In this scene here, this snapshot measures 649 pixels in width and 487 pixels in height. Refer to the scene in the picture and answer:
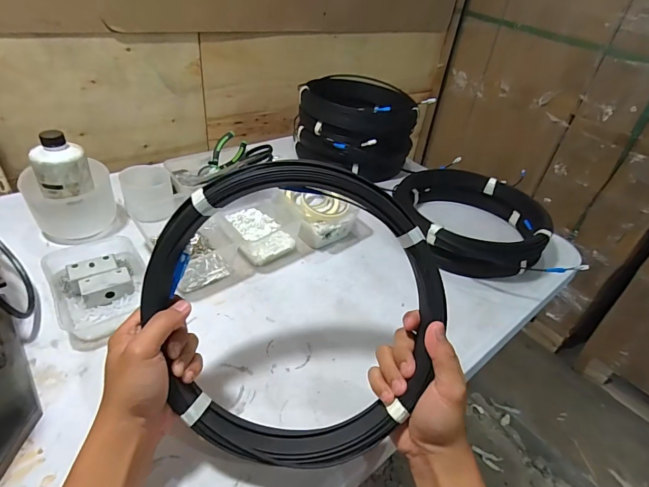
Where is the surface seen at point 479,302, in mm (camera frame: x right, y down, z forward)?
(249, 96, 600)

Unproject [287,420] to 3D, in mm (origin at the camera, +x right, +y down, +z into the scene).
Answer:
(-42, 199, 420)

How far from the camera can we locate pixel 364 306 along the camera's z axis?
1.867 feet

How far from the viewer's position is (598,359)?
4.357 feet

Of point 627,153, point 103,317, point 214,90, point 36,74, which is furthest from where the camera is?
point 627,153

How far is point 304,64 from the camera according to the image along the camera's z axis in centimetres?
110.0

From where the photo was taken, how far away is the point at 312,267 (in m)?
0.63

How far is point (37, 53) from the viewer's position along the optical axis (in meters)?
0.70

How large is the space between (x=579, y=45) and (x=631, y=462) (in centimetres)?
126.6

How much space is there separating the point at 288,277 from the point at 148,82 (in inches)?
23.79

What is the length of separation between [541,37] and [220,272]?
47.20 inches

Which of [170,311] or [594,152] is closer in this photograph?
[170,311]

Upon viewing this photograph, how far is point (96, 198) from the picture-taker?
613 millimetres

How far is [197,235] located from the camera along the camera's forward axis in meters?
0.65

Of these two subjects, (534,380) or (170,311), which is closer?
(170,311)

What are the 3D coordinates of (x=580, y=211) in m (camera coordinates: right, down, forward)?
(0.834, -0.106, 1.219)

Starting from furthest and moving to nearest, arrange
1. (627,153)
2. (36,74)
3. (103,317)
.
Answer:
(627,153), (36,74), (103,317)

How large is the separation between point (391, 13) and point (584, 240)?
100.5 cm

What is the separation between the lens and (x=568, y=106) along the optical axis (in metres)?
1.15

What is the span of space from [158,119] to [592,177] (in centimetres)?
127.2

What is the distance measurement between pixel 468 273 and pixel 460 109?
3.349 ft

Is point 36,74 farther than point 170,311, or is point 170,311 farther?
point 36,74

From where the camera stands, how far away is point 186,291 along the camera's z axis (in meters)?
0.56
